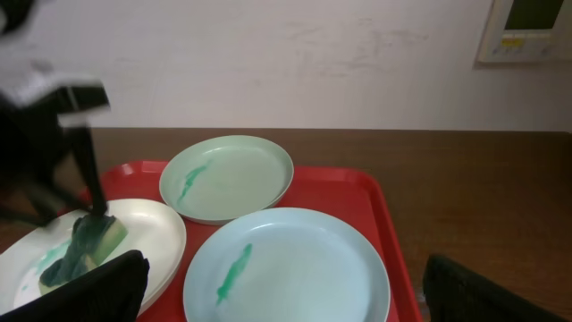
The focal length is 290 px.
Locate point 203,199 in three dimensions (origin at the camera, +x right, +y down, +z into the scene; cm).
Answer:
(-10.9, 5.4, 39.4)

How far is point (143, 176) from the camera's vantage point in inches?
17.96

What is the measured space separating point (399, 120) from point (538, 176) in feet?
0.80

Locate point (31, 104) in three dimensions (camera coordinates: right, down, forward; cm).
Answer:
(-18.0, -4.0, 20.5)

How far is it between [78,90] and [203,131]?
14.38 inches

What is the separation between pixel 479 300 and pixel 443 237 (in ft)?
1.02

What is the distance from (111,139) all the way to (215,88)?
0.785 ft

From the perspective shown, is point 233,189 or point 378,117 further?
point 378,117

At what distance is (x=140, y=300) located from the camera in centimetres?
9.4

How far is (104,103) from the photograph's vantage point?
0.883 ft

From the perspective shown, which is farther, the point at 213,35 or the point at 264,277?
the point at 213,35

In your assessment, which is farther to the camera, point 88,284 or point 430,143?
point 430,143

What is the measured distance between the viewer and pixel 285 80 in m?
0.57

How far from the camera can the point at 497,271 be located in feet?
0.97

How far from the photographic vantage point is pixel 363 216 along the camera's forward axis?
370 millimetres

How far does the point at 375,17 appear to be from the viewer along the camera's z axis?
1.666ft

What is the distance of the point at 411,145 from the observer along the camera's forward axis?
549 millimetres
